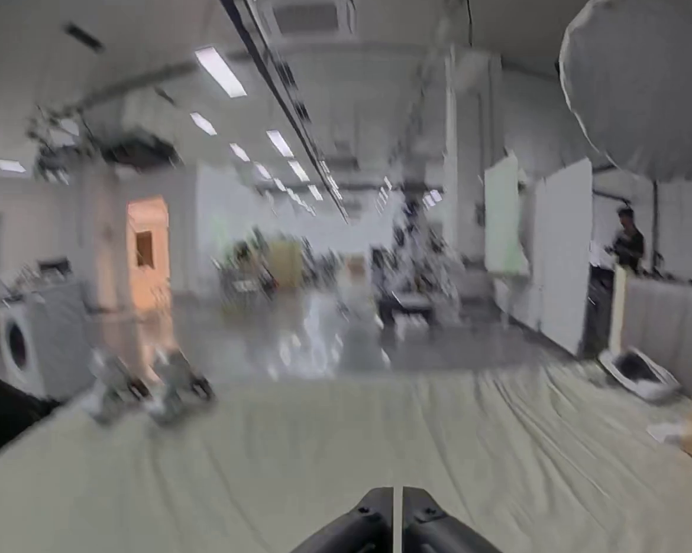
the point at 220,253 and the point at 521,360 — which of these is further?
the point at 220,253

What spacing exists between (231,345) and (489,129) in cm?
574.6

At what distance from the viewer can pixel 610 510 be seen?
31.3cm

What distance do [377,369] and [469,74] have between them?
13.688 feet

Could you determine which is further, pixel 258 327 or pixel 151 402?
pixel 258 327

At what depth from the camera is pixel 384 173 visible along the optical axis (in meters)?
7.34

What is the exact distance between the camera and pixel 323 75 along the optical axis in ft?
20.95

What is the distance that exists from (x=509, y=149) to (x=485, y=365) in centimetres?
542.5

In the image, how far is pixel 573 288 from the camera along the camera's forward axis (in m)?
2.57

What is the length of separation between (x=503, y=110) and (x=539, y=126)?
1.18 metres

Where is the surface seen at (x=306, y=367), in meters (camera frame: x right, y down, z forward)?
(-0.353, 0.774, 2.836)

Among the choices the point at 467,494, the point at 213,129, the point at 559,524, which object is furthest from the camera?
the point at 213,129

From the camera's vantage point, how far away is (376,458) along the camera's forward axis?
0.56 m

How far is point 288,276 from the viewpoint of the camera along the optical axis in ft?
23.61

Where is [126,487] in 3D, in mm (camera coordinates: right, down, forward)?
(-421, 346, 449)

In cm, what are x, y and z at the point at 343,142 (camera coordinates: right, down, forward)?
(-13.4, -306.4, 740.6)

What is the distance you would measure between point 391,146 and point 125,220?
20.026 ft

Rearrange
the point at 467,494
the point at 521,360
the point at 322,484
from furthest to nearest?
the point at 521,360, the point at 322,484, the point at 467,494

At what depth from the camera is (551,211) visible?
307.5 centimetres

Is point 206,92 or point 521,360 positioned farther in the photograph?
point 206,92

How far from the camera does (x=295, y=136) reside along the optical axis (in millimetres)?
7228

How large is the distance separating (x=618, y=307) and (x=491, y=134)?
578.1cm

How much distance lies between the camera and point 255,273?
6.66m
